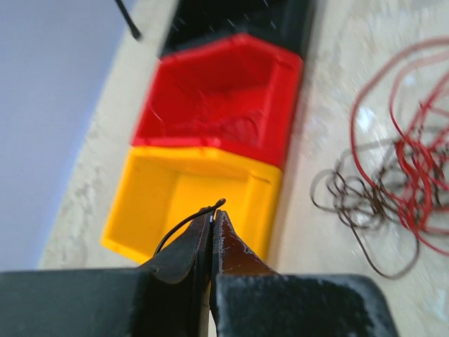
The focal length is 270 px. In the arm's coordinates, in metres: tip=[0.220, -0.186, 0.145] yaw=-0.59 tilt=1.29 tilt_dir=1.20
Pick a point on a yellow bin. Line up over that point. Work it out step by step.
Yellow bin: pixel (189, 199)
Where the gripper would land: (309, 241)
Offset right in the image ≈ -0.150 m
Offset up in the image ≈ 0.063 m
Image right, in the arm's axes = (cos(yaw), sin(yaw)) = (cos(-0.59), sin(-0.59)) = (0.831, -0.556)
Image up, in the arm's axes = (-sin(yaw), cos(yaw)) = (0.556, 0.831)
Move = offset right × image right + offset up × image up = -0.150 × (0.831, -0.556) + 0.063 × (0.556, 0.831) = (-0.090, 0.136) m
Target = tip + move = (0.220, -0.186) + (-0.090, 0.136) = (0.130, -0.050) m
Length of the move = √((-0.090)² + 0.136²) = 0.163 m
Lined up to begin with (within 0.02 m)? 0.163 ≥ 0.02, so no
